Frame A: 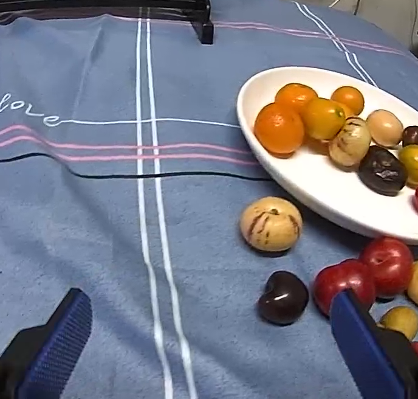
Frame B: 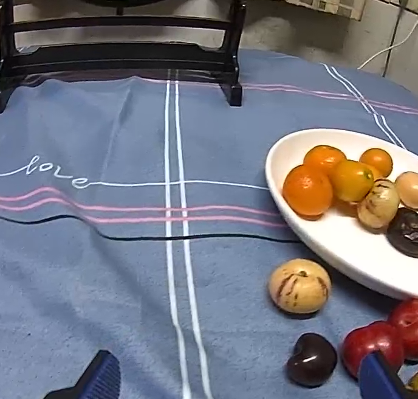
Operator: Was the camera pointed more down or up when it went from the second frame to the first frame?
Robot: down
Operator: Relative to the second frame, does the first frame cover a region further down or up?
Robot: down
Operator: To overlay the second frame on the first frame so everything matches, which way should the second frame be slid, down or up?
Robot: up
